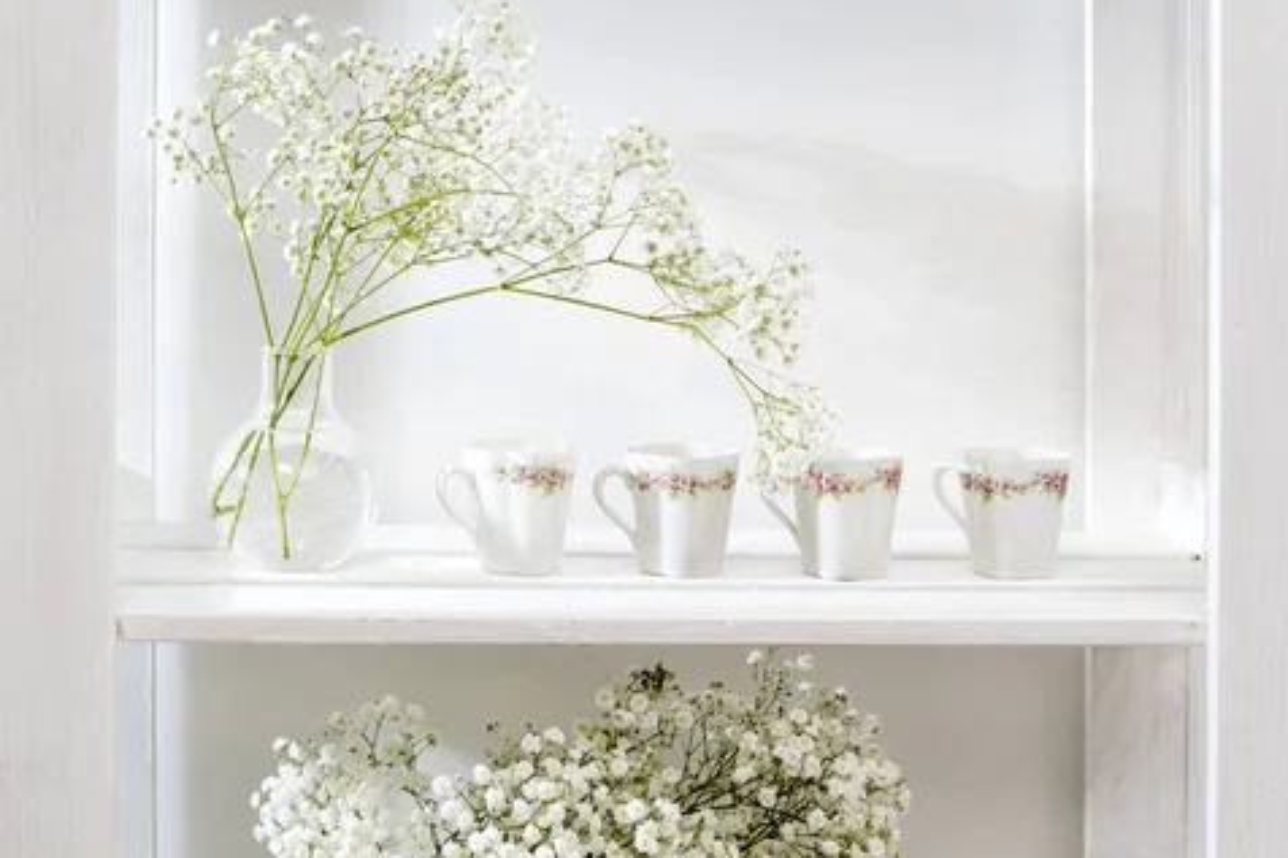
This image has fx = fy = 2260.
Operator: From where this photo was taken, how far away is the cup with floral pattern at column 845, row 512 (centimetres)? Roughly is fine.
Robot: 108
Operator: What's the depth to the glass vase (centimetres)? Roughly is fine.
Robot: 108
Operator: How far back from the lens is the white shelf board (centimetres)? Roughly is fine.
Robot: 102
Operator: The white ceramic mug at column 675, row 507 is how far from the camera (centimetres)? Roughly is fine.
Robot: 107
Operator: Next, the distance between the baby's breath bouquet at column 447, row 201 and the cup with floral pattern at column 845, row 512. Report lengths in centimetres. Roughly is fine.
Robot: 24
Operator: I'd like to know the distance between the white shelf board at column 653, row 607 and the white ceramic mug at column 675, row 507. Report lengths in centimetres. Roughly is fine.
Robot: 7
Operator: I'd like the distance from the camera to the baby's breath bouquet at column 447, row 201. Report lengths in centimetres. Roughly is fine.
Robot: 108
